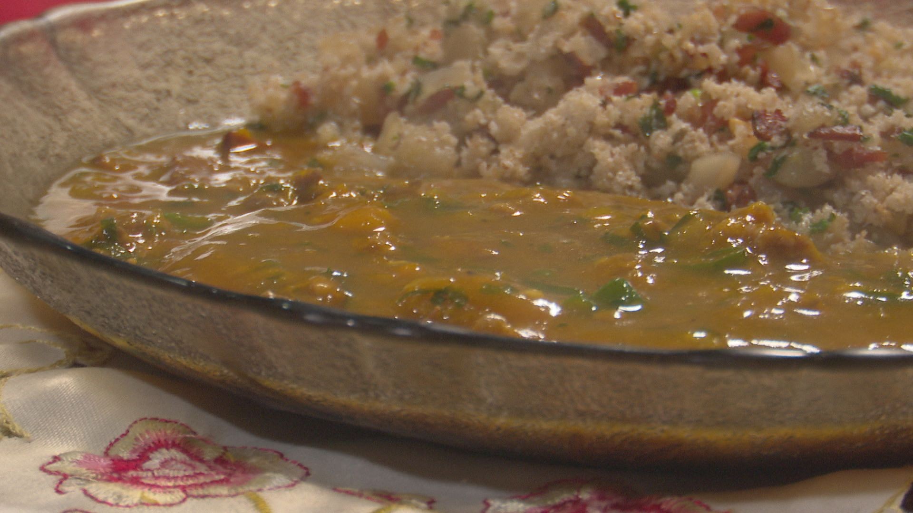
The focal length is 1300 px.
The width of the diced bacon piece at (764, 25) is 0.007 metres.
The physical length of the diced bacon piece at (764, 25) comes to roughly 0.013 metres.
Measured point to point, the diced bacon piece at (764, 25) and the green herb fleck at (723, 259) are 0.094 metres apart.
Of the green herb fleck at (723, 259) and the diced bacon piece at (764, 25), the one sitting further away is the diced bacon piece.
